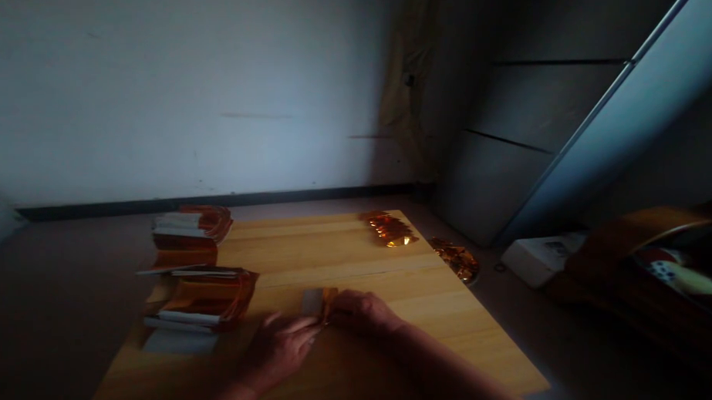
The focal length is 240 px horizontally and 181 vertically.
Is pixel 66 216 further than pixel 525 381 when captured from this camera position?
Yes

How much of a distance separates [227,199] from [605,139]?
75.36 inches

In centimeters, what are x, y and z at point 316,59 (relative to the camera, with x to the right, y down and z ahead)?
(-19.4, -92.3, 136.4)

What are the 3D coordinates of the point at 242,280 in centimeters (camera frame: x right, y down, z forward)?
(-21.4, 20.2, 43.8)

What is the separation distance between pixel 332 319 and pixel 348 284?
106 millimetres

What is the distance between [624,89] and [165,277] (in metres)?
1.429

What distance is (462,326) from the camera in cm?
38.5

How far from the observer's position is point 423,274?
50.9 centimetres

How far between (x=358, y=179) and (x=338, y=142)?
36.0 cm

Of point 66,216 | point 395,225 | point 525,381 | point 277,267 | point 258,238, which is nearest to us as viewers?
point 525,381

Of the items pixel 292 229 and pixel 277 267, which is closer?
pixel 277 267

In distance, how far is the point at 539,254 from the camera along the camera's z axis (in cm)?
109.1

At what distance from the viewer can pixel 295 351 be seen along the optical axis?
0.300 m

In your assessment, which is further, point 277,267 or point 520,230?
point 520,230

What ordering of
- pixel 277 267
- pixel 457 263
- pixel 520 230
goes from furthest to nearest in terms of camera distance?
pixel 520 230 → pixel 457 263 → pixel 277 267

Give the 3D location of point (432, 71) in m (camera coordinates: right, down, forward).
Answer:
(0.396, -0.867, 1.378)

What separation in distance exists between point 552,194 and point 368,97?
3.776ft

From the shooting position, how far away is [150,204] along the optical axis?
1651 millimetres

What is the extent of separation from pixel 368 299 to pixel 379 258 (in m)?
0.184

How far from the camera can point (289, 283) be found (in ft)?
1.528

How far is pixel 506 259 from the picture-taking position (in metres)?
1.229

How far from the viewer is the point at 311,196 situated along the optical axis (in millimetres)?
1946

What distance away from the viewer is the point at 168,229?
0.517 meters
